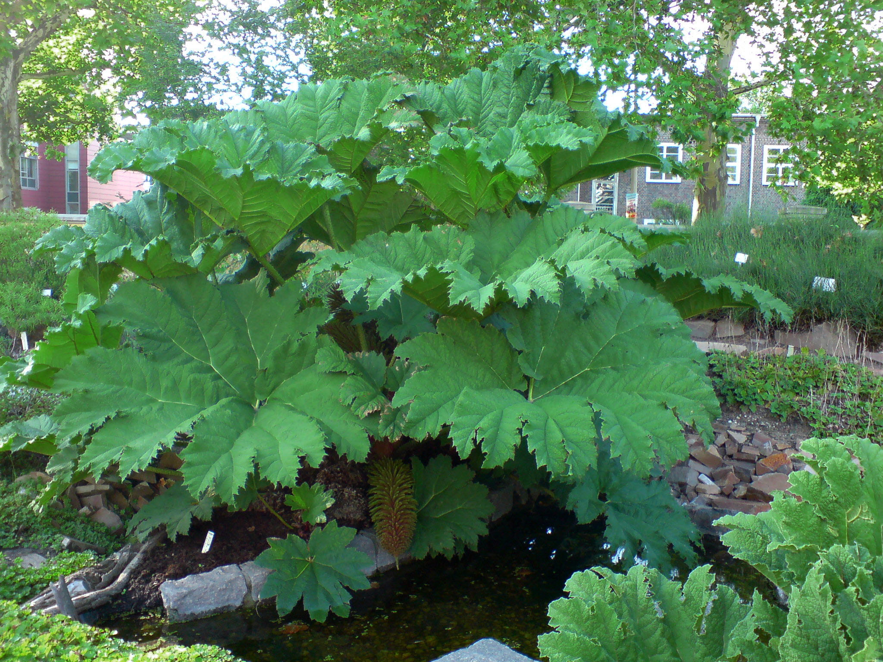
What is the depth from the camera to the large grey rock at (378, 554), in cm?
257.8
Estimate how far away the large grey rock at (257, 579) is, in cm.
237.1
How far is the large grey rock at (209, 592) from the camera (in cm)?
227.0
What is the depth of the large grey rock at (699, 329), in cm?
538.3
